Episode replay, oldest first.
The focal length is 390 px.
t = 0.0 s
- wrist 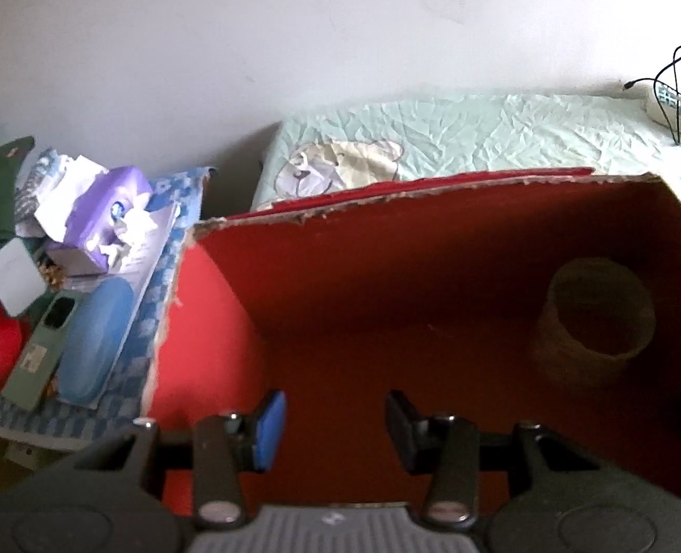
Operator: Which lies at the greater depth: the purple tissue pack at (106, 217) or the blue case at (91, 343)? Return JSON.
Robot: {"estimate": "purple tissue pack"}
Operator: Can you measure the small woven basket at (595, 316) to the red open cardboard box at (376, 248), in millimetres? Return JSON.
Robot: {"estimate_mm": 182}
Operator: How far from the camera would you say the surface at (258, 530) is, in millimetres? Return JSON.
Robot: {"estimate_mm": 52}
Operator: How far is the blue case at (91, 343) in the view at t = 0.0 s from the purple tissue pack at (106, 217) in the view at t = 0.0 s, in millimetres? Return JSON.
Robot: {"estimate_mm": 183}
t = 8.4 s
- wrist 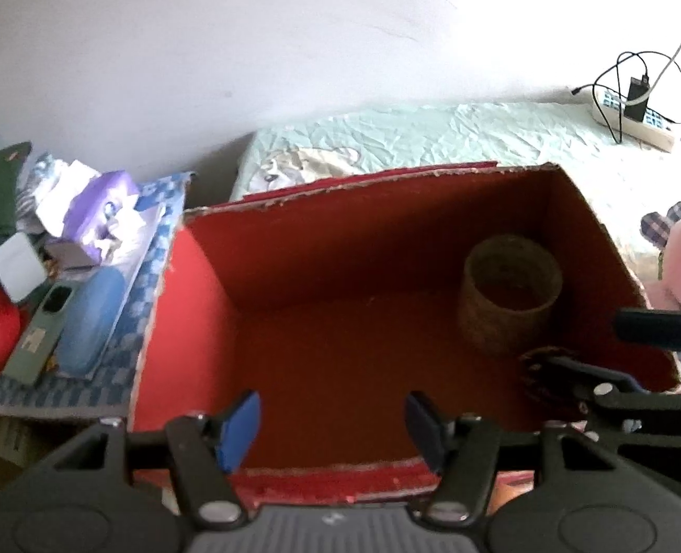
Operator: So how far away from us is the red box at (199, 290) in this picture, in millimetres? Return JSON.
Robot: {"estimate_mm": 287}
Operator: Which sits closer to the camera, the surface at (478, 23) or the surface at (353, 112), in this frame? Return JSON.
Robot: {"estimate": "surface at (478, 23)"}
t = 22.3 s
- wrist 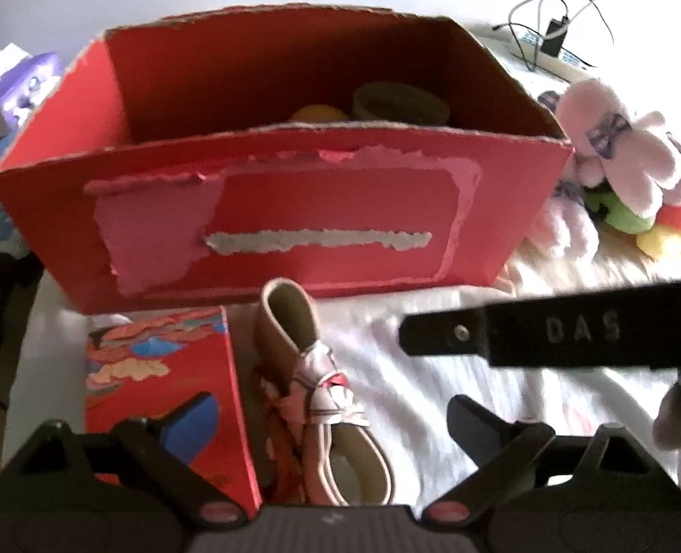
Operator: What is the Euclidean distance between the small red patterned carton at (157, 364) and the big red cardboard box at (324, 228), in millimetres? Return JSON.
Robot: {"estimate_mm": 107}
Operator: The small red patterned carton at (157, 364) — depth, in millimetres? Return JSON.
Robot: {"estimate_mm": 171}
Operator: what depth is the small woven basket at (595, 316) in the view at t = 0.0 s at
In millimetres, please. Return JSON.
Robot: {"estimate_mm": 251}
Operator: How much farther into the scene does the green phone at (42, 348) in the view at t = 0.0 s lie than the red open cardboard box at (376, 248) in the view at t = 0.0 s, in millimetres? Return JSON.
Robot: {"estimate_mm": 126}
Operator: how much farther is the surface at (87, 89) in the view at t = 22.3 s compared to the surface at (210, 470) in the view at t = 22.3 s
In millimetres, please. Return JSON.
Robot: {"estimate_mm": 71}
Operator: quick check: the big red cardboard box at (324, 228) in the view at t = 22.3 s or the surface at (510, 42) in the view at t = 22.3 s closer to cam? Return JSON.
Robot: {"estimate": "big red cardboard box at (324, 228) in the view at t = 22.3 s"}
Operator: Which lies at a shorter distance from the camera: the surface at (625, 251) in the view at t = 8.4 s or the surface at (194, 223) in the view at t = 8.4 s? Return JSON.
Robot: {"estimate": "surface at (194, 223) in the view at t = 8.4 s"}
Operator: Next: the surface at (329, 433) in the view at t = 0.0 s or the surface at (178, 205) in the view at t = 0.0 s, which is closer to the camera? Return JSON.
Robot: {"estimate": "surface at (329, 433) in the view at t = 0.0 s"}
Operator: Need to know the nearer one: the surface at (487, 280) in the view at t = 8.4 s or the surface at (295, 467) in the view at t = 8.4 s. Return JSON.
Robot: {"estimate": "surface at (295, 467) in the view at t = 8.4 s"}
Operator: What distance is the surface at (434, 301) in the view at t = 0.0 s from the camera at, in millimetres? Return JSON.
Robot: {"estimate_mm": 270}
